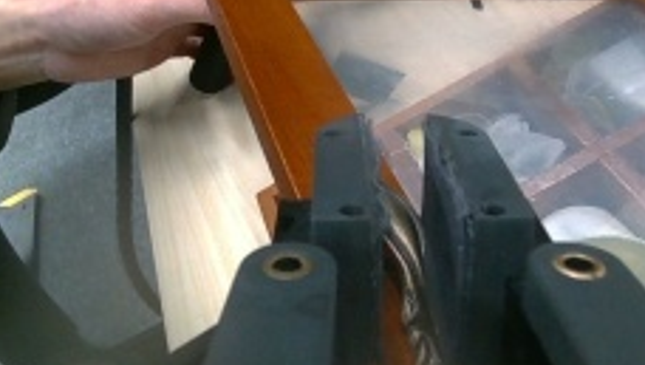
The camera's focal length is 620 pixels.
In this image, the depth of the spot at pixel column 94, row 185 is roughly 62.9 inches.
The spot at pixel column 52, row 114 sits 74.0 inches from the camera.
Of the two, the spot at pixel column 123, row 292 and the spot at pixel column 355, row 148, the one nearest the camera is the spot at pixel column 355, row 148.
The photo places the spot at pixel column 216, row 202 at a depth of 14.4 inches.
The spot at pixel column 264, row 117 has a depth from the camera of 6.6 inches.
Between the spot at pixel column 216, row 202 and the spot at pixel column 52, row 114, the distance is 67.2 inches.
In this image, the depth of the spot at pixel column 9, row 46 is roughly 13.3 inches.
